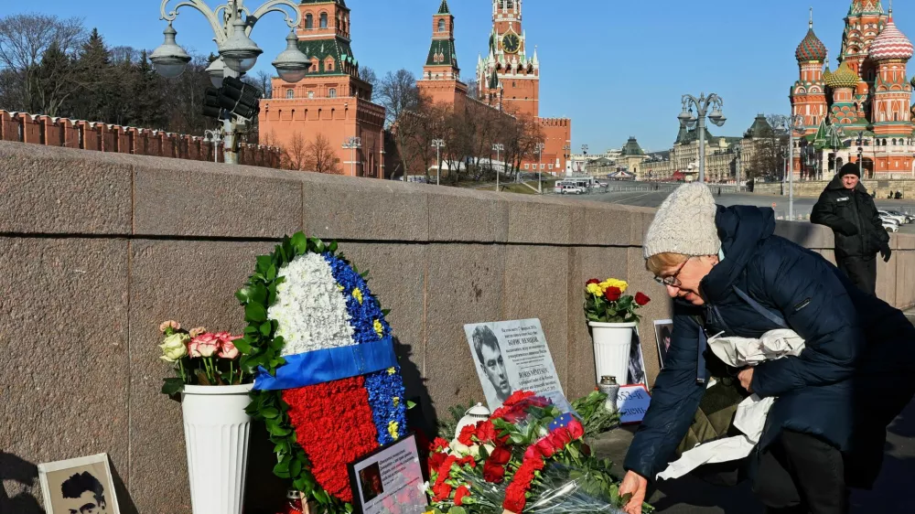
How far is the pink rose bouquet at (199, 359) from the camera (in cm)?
406.2
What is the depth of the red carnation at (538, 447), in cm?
419.9
